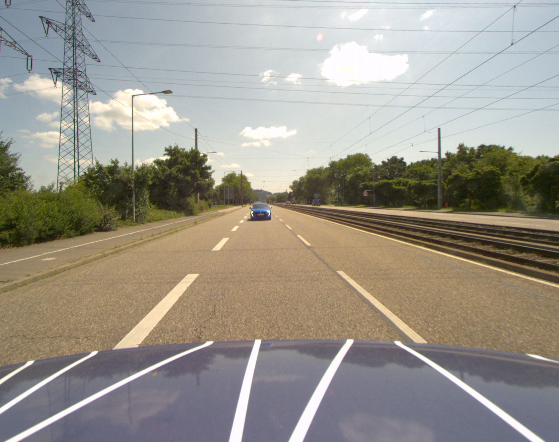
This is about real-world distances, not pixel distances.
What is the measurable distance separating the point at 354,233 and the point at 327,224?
493cm

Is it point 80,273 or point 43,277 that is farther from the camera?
point 80,273

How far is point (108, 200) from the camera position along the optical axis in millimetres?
16315

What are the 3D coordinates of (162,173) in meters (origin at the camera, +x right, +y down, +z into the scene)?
(-11.75, -4.68, 25.98)

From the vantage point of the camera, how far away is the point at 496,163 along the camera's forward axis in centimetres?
3492

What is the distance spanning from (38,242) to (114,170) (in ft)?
26.9

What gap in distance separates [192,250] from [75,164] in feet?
194

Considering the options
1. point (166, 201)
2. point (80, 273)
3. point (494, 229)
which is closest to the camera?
point (80, 273)

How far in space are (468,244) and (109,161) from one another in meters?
19.2

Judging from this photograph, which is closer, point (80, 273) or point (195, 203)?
point (80, 273)

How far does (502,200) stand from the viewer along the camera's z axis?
3158 cm

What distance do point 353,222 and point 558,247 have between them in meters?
12.5

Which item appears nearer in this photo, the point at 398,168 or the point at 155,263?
the point at 155,263

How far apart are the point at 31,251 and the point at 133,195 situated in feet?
27.7

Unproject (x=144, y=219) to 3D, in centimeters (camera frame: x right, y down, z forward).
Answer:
(-951, -8, 1838)

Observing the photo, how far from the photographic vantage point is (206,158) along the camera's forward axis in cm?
2994

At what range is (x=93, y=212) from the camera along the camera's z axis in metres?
12.3

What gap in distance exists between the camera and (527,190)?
3319 cm

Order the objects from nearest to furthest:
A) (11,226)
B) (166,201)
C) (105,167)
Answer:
(11,226), (105,167), (166,201)

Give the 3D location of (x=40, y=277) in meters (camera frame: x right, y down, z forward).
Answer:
(-5.44, 1.28, 5.85)

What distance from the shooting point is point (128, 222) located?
16.3 meters

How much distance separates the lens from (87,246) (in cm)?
981

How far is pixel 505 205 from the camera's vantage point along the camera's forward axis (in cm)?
3235
